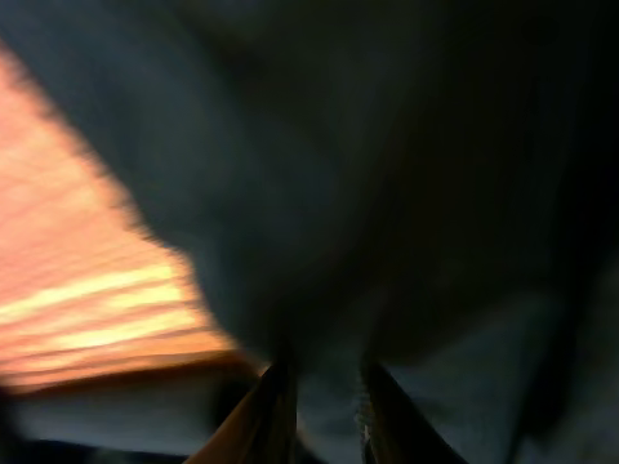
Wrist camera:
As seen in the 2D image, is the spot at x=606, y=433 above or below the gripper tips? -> below
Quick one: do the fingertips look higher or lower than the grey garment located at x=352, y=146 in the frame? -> lower
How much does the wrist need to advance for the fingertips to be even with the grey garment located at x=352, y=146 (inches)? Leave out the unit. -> 0.9
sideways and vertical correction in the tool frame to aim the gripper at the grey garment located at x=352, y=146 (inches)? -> right 0.2 and up 1.9
